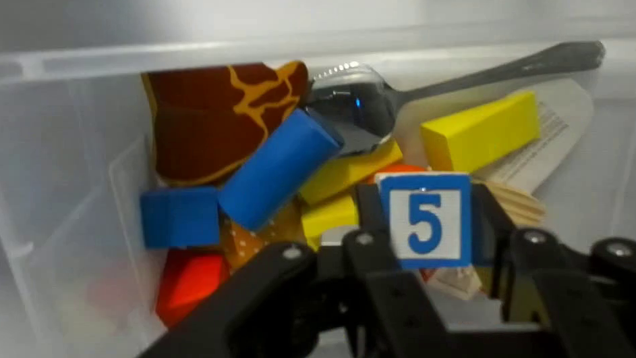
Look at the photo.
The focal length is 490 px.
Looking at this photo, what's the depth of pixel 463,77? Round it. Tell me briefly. Looking through the camera, pixel 463,77 is about 26 centimetres away.
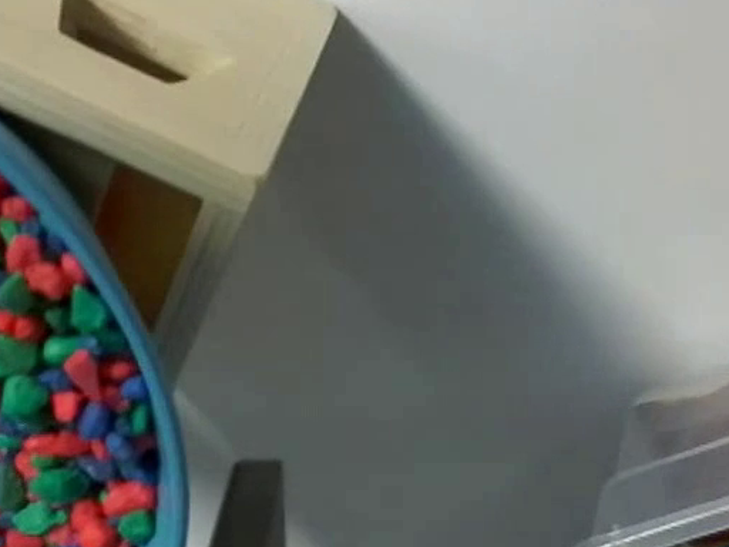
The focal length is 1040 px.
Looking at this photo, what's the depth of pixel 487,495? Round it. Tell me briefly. Looking through the camera, pixel 487,495 is about 42 centimetres away.
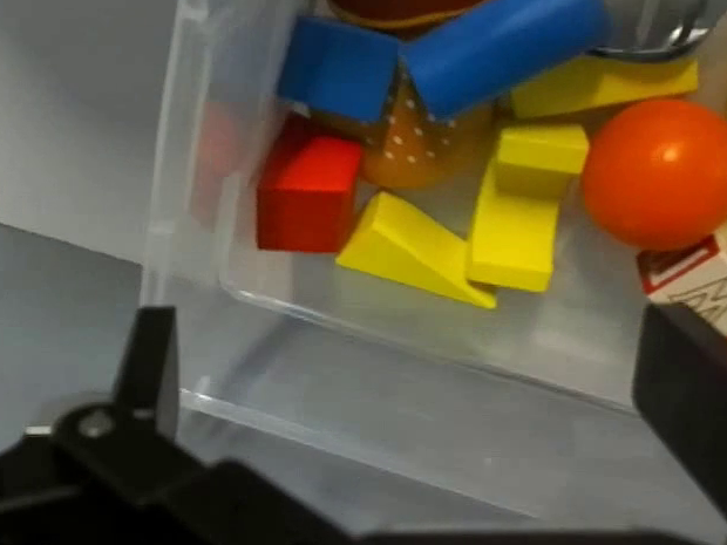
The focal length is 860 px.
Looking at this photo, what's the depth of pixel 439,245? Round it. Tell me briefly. Looking through the camera, pixel 439,245 is about 34 centimetres away.
